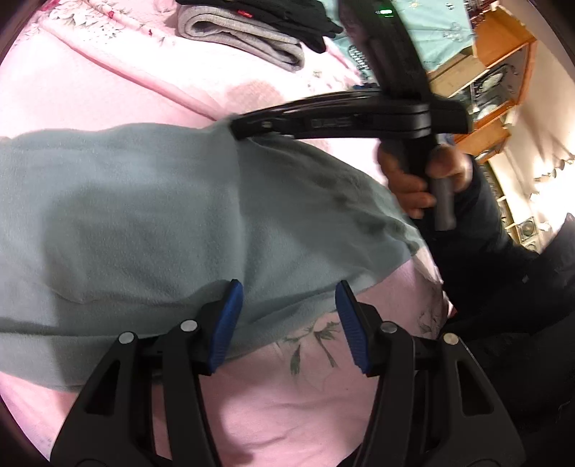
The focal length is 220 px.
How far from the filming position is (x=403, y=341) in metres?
0.066

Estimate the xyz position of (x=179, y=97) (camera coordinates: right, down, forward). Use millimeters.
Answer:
(-96, -116, 154)

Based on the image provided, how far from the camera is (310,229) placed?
180 mm

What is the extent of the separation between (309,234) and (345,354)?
3.91 inches

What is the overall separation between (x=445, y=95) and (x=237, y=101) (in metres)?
1.153

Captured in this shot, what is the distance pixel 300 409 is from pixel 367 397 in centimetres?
6.7

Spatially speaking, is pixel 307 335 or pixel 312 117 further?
pixel 307 335

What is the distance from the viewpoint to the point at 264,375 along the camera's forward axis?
0.341 ft

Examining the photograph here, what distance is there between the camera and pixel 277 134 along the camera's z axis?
191 millimetres

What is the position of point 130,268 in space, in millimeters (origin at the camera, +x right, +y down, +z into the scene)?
(-77, 20, 87)

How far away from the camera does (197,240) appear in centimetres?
11.7

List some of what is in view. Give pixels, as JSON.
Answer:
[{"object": "pink bed cover", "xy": [90, 79]}]

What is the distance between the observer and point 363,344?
74 mm

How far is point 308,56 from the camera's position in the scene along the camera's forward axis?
39.5 centimetres

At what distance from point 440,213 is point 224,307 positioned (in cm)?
18.5

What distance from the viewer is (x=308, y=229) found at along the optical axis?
179mm

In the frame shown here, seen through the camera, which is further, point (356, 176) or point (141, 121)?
point (356, 176)

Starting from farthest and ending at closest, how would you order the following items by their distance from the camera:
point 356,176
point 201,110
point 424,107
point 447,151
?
1. point 356,176
2. point 201,110
3. point 447,151
4. point 424,107
